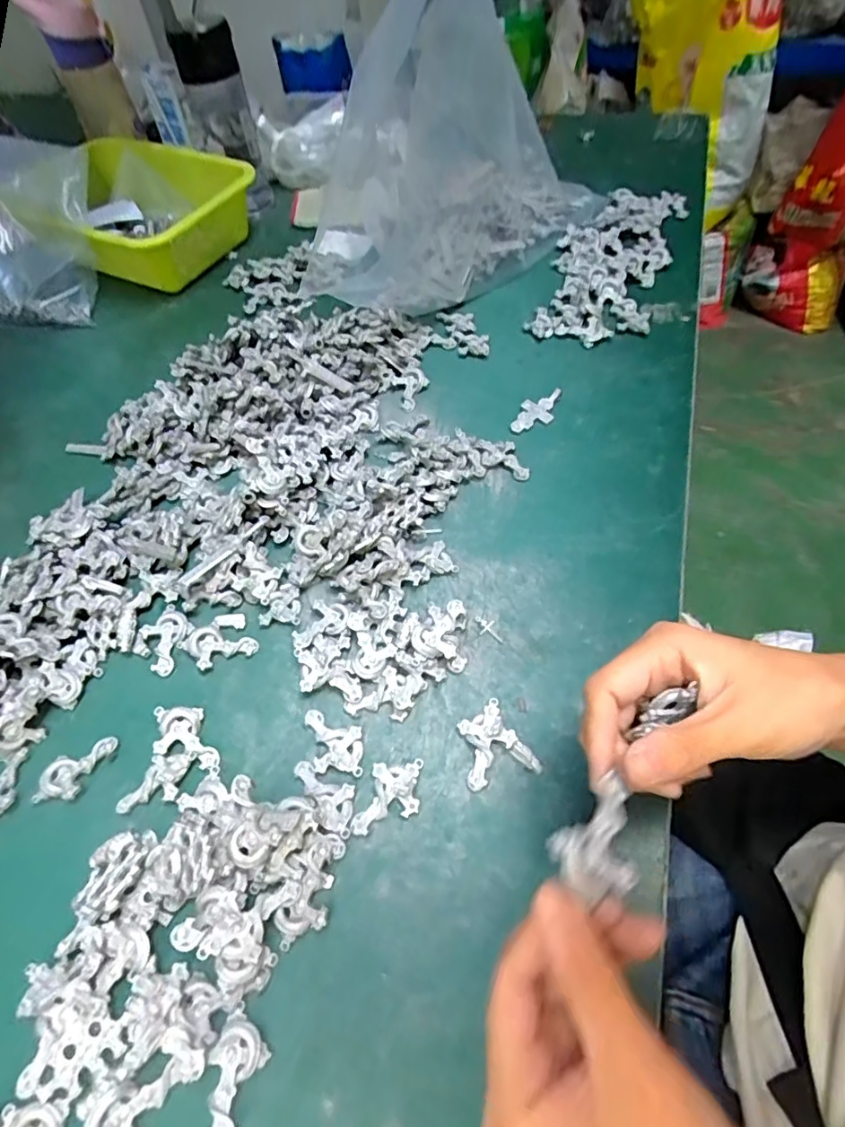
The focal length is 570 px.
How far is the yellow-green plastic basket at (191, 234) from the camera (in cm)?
68.4
